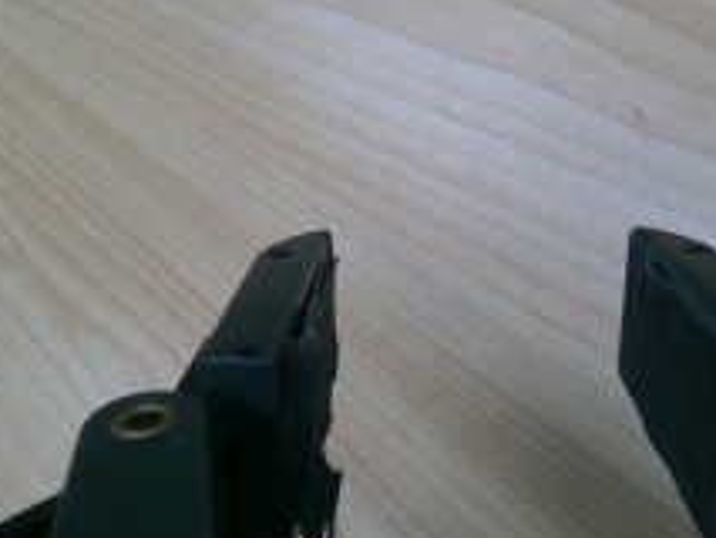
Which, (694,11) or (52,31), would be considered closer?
(694,11)

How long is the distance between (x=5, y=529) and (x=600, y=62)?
137 millimetres

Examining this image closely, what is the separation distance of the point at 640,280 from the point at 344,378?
67mm

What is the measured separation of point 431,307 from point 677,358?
2.56 inches

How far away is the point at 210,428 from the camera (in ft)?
0.239

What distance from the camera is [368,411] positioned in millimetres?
138

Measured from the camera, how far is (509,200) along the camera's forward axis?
14.6cm

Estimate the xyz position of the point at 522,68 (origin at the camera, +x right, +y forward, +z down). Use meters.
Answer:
(0.037, 0.158, -0.044)

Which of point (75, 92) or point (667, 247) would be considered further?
point (75, 92)

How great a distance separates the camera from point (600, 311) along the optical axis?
13.2 centimetres

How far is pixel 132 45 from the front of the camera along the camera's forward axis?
19.4cm

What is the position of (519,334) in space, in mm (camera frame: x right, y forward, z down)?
(30, 135, 12)

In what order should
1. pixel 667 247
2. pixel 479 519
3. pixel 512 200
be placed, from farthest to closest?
1. pixel 512 200
2. pixel 479 519
3. pixel 667 247

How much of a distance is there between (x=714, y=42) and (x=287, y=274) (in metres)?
0.113

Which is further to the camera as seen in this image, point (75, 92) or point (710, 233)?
point (75, 92)

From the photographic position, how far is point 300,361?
77 millimetres

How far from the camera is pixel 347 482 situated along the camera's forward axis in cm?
13.4

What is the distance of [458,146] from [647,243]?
0.070 metres

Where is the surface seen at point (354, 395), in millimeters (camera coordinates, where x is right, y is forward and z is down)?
(0, 140, 24)

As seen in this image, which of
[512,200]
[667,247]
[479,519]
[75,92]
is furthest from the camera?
[75,92]

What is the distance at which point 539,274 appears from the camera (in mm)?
138

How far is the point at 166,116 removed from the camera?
7.12 inches

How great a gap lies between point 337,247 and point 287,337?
0.078 m
